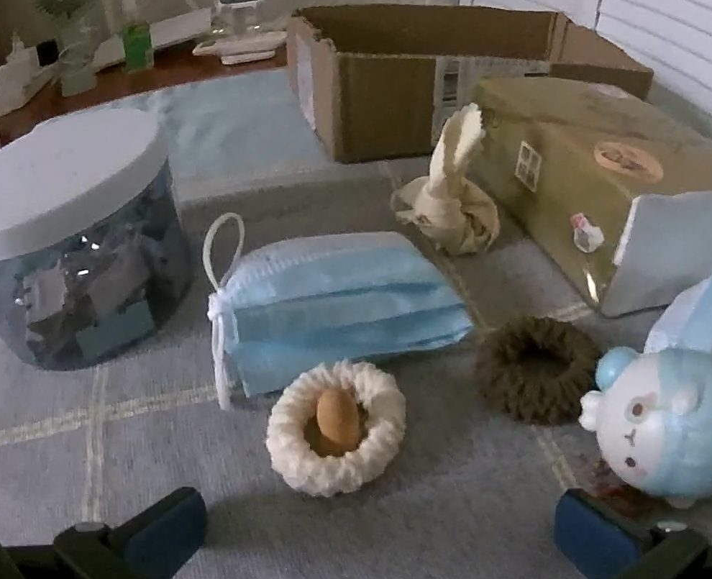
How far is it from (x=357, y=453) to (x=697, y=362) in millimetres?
101

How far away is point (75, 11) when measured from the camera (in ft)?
2.038

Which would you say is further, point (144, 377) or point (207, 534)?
point (144, 377)

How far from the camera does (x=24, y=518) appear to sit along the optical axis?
14.1 cm

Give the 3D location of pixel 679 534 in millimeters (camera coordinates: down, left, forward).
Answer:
(43, -60, 78)

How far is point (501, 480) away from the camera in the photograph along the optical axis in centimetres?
15.2

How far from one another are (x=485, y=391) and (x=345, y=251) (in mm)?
71

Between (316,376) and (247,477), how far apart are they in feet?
0.126

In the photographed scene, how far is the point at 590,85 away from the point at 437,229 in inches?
5.45

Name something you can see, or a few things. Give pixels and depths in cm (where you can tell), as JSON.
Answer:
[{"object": "tabletop", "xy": [29, 459], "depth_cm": 15.9}, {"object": "cream ring", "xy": [290, 444]}, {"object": "tan box", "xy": [604, 193], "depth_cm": 18.5}, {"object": "bear toy", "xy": [669, 431], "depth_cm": 12.1}, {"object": "brown scrunchie", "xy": [536, 370], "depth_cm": 17.5}, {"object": "lidded jar", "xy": [65, 244], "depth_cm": 16.3}]

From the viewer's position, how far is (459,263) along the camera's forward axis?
23.5 centimetres

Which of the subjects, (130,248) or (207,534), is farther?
(130,248)

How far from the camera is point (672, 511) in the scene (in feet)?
0.448

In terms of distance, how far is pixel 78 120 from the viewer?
21.3 centimetres

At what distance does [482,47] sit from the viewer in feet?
1.334

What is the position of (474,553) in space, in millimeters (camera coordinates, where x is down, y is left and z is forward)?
(73, -33, 133)

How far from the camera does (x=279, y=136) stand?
0.346m

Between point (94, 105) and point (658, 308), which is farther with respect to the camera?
point (94, 105)
